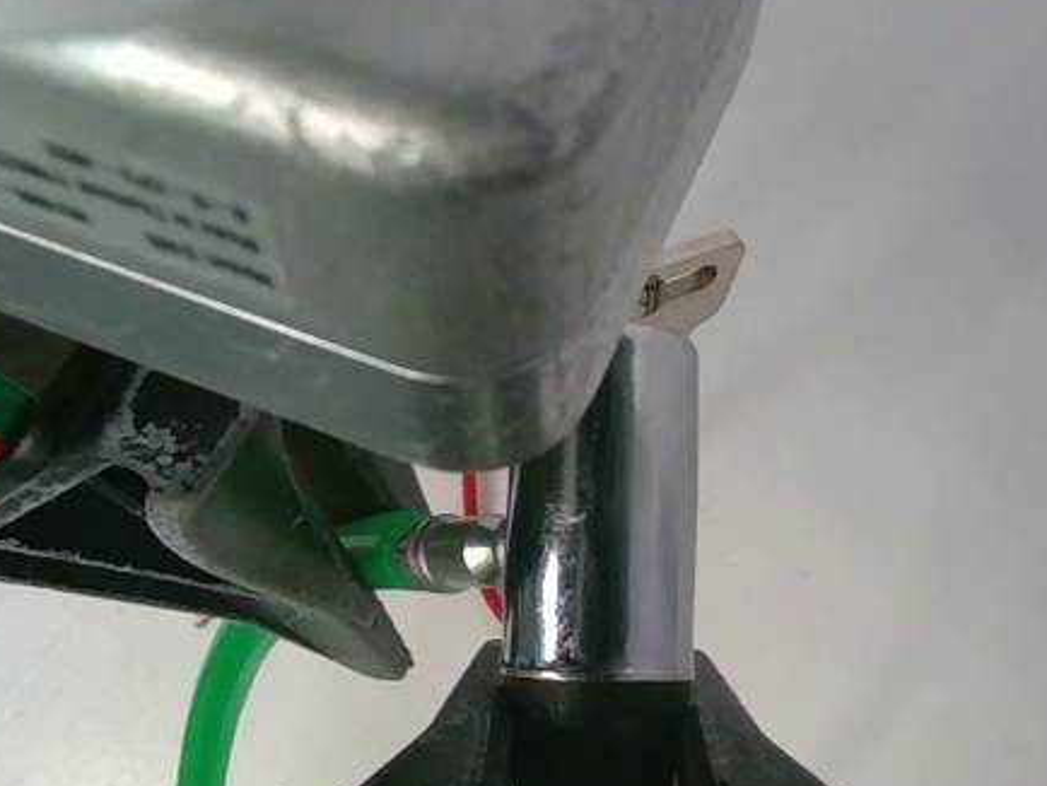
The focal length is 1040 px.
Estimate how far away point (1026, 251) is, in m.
0.376
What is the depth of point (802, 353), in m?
0.377
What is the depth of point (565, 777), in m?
0.112
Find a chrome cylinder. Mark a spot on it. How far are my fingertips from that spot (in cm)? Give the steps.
Where the fingertips would meet: at (600, 665), depth ≈ 14.9 cm
Chrome cylinder: at (599, 524), depth ≈ 11.4 cm
Ahead = object depth - fingertip depth = 11.4 - 14.9 = -3.5 cm
Right of the fingertips ≈ 0.0 cm
Down from the fingertips ≈ -1.9 cm
Distance = √(ahead² + right² + down²) = √((-3.5)² + 0.0² + (-1.9)²) = 4.0 cm
